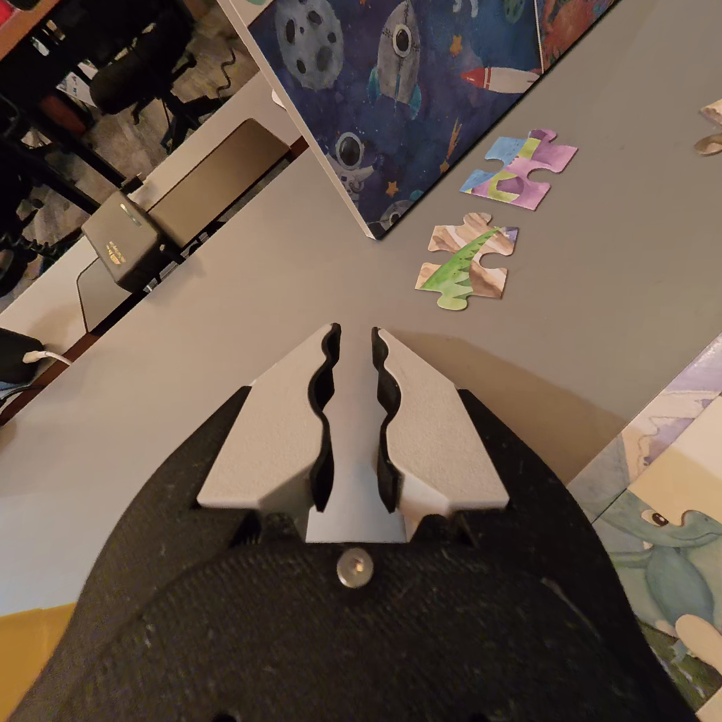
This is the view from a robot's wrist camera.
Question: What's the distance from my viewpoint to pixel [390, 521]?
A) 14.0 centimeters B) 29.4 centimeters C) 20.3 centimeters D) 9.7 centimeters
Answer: A

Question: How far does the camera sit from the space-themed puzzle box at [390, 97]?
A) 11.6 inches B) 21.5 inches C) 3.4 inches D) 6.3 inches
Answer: D

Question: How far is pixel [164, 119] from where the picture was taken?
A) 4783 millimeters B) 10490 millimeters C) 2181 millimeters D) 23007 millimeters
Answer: C

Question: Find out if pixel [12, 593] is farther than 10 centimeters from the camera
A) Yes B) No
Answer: A

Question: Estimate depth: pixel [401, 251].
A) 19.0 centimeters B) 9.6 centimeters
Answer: A

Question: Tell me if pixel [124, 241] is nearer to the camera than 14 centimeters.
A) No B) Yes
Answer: A

